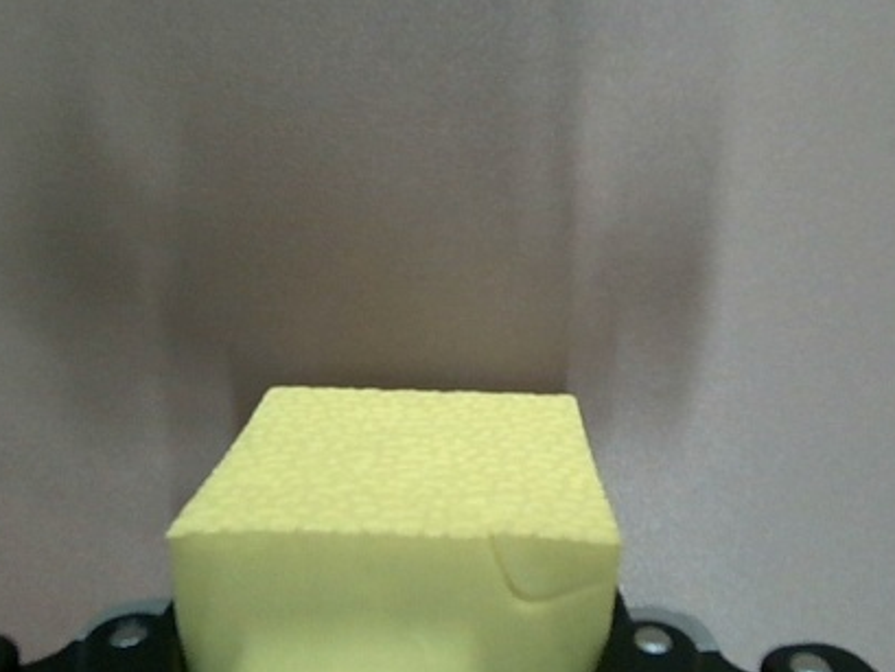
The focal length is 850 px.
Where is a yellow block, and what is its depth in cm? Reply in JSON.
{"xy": [399, 554], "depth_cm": 10.4}
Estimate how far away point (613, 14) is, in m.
0.158
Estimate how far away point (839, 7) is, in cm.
15.7
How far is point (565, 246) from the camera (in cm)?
16.6
